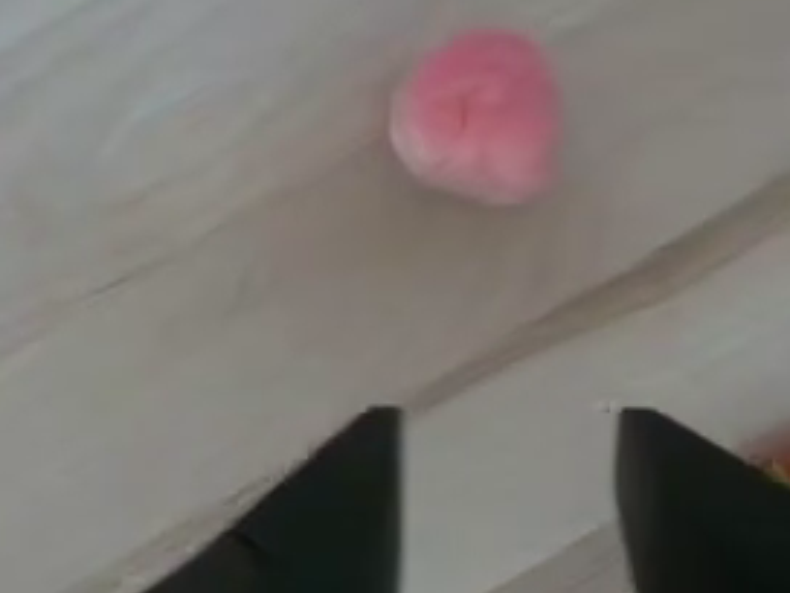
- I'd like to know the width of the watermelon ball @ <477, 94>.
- 2.9 centimetres
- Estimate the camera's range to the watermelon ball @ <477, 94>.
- 15.5 centimetres
